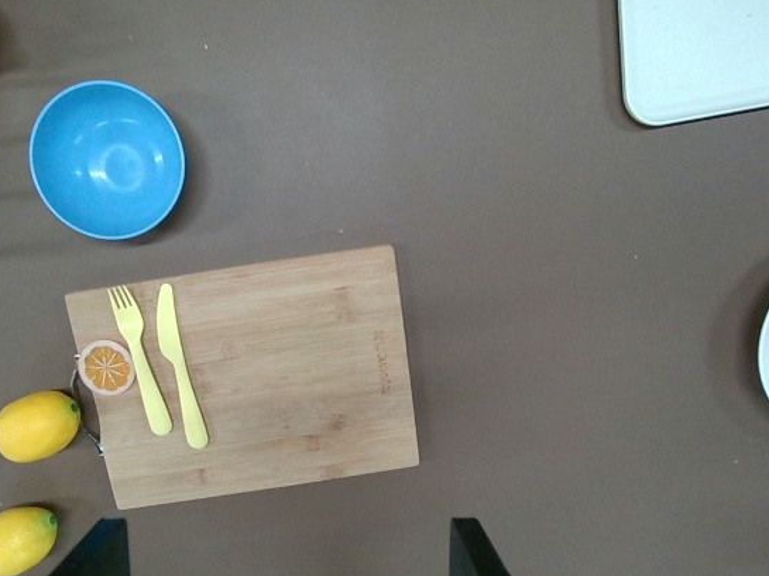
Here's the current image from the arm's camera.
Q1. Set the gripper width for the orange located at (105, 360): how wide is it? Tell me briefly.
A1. Around 2.1 inches across.

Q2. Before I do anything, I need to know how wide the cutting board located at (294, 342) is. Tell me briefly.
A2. Close to 12.7 inches.

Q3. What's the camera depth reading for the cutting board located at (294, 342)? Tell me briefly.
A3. Roughly 21.9 inches.

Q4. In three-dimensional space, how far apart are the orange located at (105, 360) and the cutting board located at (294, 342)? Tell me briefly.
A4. Looks like 7.5 inches.

